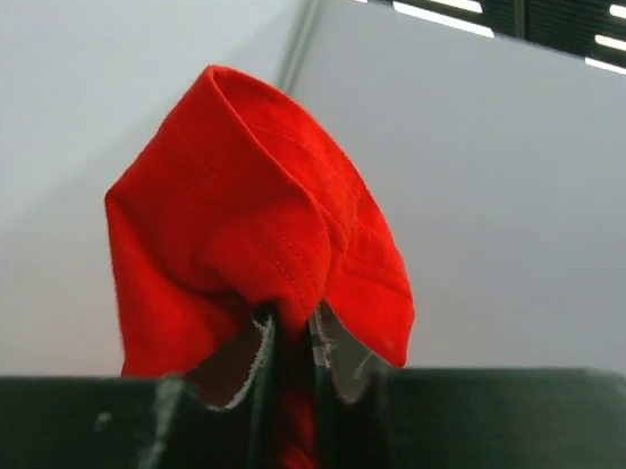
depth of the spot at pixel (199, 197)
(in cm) ~12.6 cm
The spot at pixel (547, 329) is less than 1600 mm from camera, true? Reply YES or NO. YES
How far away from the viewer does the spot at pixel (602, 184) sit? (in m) ~0.707 m
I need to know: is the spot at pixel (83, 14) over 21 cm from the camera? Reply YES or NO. YES
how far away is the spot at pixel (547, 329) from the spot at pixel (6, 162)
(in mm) ~793 mm
